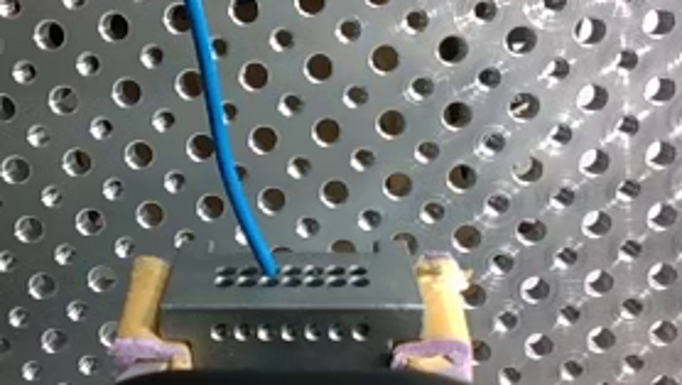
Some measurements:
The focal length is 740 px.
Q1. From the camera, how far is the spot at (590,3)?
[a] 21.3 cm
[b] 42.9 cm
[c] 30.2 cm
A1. [a]

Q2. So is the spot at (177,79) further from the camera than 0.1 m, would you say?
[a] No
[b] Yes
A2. [b]

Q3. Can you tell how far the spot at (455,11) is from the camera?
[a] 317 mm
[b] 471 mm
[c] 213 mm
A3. [c]

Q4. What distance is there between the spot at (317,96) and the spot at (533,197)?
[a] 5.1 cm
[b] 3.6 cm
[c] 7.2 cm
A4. [c]

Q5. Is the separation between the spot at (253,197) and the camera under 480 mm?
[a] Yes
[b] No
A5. [a]

